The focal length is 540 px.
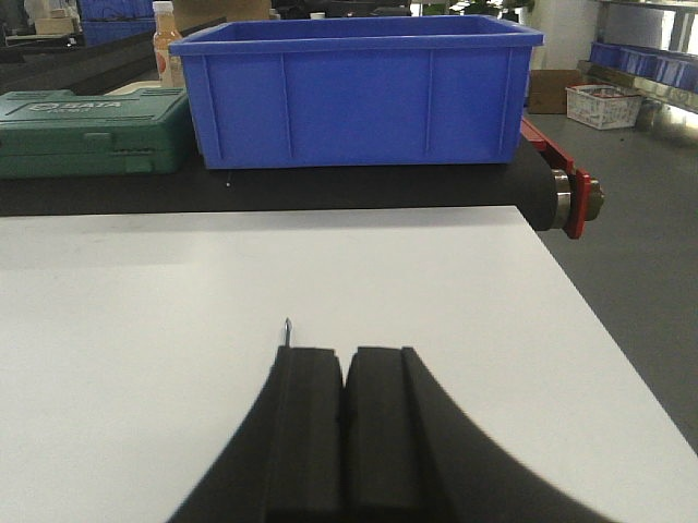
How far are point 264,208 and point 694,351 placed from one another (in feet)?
4.832

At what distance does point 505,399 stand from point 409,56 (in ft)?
1.500

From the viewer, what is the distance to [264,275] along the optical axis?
0.581 m

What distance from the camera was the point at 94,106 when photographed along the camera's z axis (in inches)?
32.80

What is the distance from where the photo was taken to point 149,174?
0.768 metres

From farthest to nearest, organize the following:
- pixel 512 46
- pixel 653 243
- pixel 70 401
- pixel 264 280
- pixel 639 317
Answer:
pixel 653 243
pixel 639 317
pixel 512 46
pixel 264 280
pixel 70 401

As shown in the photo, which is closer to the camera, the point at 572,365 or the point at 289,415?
the point at 289,415

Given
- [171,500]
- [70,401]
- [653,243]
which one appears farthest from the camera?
[653,243]

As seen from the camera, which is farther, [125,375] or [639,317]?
[639,317]

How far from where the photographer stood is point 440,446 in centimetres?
8.0

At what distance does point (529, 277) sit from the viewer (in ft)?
1.831

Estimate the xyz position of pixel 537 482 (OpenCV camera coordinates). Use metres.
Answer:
(0.026, 0.033, 0.075)

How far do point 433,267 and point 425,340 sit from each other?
13.2cm

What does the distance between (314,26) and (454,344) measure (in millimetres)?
722

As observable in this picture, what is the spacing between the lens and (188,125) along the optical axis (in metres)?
0.832

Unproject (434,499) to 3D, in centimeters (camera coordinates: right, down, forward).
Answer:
(1.2, 3.4, 7.2)

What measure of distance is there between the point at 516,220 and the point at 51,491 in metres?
0.558

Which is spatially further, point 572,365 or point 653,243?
point 653,243

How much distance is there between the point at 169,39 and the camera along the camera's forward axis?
3.752ft

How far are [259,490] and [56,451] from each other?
1.195 ft

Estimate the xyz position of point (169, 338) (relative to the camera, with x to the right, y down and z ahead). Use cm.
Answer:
(-15.9, 8.5, 48.2)

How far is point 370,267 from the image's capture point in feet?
1.931

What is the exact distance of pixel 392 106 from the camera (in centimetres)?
72.0
